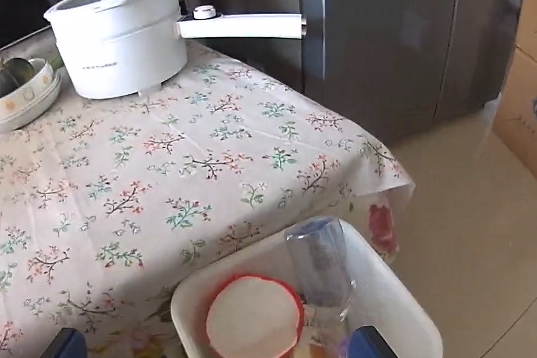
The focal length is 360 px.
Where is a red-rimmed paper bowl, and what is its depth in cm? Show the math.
Position in the image: (254, 319)
Edges: (205, 320), (303, 323)
Apparent span = √((303 - 205)² + (323 - 320)²) = 98 px
True span ≈ 11.2 cm
Depth = focal length · true span / apparent span = 360 · 11.2 / 98 = 41.1 cm
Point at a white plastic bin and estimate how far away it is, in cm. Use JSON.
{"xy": [387, 301], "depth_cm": 35.6}
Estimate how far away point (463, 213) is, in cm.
69.6
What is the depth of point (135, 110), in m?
0.53
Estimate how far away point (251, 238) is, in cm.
38.3
